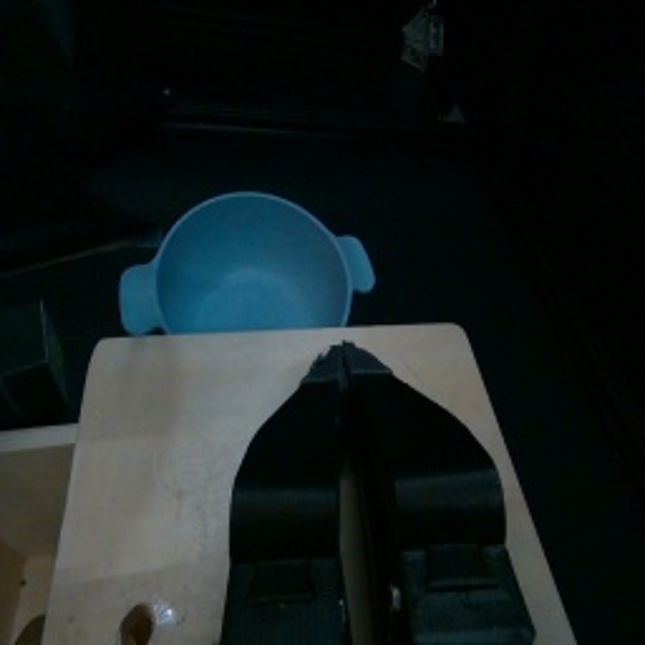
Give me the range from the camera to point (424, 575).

roughly 70 millimetres

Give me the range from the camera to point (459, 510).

roughly 71 millimetres

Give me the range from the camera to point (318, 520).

roughly 71 millimetres

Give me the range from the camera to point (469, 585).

roughly 68 millimetres

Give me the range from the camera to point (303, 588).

roughly 69 millimetres

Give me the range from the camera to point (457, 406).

roughly 156 millimetres

